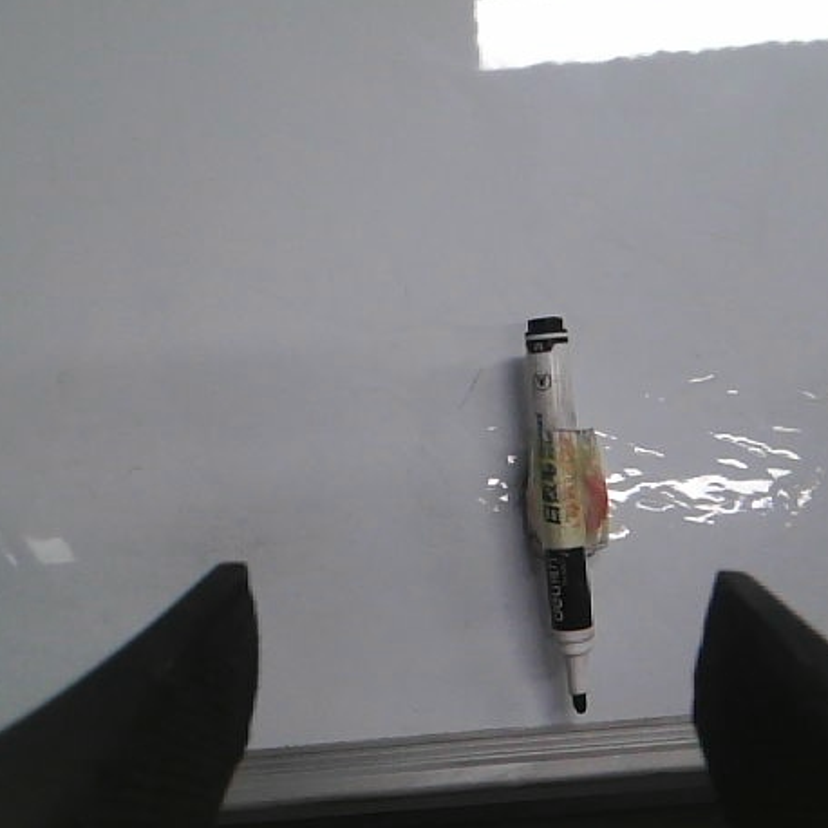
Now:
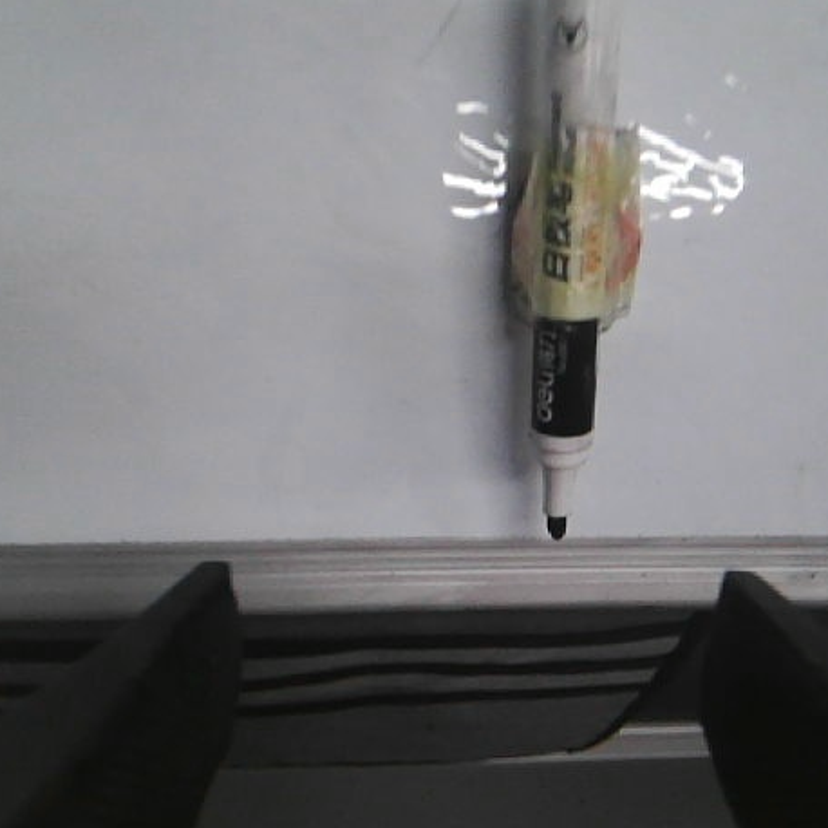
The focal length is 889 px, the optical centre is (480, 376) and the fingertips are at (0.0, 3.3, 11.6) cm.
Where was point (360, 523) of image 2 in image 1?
[445, 720]
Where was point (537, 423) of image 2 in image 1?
[555, 624]
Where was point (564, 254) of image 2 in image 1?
[555, 506]
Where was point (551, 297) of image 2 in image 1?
[552, 535]
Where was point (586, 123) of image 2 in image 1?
[557, 428]
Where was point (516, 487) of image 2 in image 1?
[551, 684]
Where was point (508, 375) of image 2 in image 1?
[536, 599]
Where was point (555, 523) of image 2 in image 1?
[579, 699]
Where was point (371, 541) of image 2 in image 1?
[454, 735]
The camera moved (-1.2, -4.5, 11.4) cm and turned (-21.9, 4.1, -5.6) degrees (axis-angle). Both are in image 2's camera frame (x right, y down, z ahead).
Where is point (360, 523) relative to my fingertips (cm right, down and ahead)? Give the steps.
Match in image 1: (445, 720)
Lens distortion: small
Corrected for the turn = (445, 720) rotated by (21.9, -4.1, 5.6) degrees = (369, 358)
Parallax in y = 358 - 523 = -165 px
Pixels from centre = 358 - 376 = -18 px
Depth = (focal length · move down - pixels from centre · move ahead) / parallax = (889 · (-4.5) - (-18) · 11.4) / (-165) = (-4000.5 - (-205.2)) / (-165) = -3795.3 / (-165) = 23.0 cm
Right of the camera = (x - centre x) · depth / focal length = (360 - 480) · 23.0 / 889 = -3.1 cm
Down from the camera = (y - centre y) · depth / focal length = (523 - 376) · 23.0 / 889 = 3.8 cm
From the fingertips = (right, down, depth) - fingertips = (-3.1, 3.8, 23.0) - (0.0, 3.3, 11.6) = (-3.1, 0.5, 11.4) cm
Is that point where the fingertips would close? no
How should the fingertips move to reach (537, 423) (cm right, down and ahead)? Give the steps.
Match in image 1: (555, 624)
Lens distortion: small
Corrected for the turn = (555, 624) rotated by (21.9, -4.1, 5.6) degrees = (482, 281)
Parallax in y = 281 - 423 = -142 px
Pixels from centre = 281 - 376 = -95 px
Depth = (focal length · move down - pixels from centre · move ahead) / parallax = (889 · (-4.5) - (-95) · 11.4) / (-142) = (-4000.5 - (-1083)) / (-142) = -2917.5 / (-142) = 20.5 cm
Right of the camera = (x - centre x) · depth / focal length = (537 - 480) · 20.5 / 889 = 1.3 cm
Down from the camera = (y - centre y) · depth / focal length = (423 - 376) · 20.5 / 889 = 1.1 cm
From the fingertips = (right, down, depth) - fingertips = (1.3, 1.1, 20.5) - (0.0, 3.3, 11.6) = (1.3, -2.2, 8.9) cm
Is that point where the fingertips would close? no
